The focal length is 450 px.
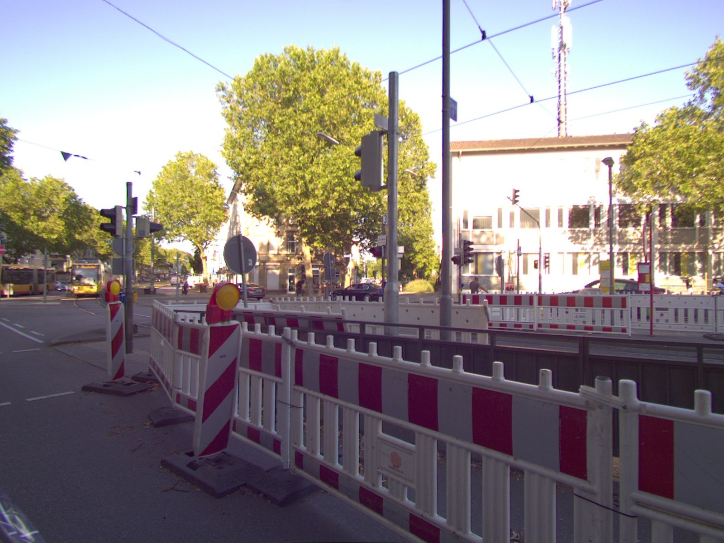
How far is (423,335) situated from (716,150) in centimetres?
2758

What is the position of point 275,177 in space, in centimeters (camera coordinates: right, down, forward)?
(-693, -730, 3581)

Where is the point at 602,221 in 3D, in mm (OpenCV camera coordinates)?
(19128, -3850, 36461)

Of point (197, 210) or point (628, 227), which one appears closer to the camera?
point (628, 227)

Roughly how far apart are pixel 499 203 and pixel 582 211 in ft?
25.5

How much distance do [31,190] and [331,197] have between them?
5186 centimetres

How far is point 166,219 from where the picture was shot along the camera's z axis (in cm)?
5874

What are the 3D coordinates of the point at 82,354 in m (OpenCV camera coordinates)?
(-5.41, 1.56, 8.58)

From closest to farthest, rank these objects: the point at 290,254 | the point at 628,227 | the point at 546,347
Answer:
the point at 546,347 → the point at 628,227 → the point at 290,254

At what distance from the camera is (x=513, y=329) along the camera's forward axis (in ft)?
12.5

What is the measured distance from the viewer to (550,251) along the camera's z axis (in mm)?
37028

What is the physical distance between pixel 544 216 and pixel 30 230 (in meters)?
64.1

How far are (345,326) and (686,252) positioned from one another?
40218 millimetres

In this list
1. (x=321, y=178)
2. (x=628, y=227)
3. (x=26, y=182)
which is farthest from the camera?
(x=26, y=182)

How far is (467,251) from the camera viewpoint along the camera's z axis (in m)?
20.4

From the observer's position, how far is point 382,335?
6300 mm

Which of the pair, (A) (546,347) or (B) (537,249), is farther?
(B) (537,249)

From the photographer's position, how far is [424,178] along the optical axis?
45.2 meters

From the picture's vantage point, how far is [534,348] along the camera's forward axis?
1001 centimetres

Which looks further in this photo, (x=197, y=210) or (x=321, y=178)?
(x=197, y=210)

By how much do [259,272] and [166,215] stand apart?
60.2 ft

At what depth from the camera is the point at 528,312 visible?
13.6m

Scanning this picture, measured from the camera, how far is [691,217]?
37762 mm
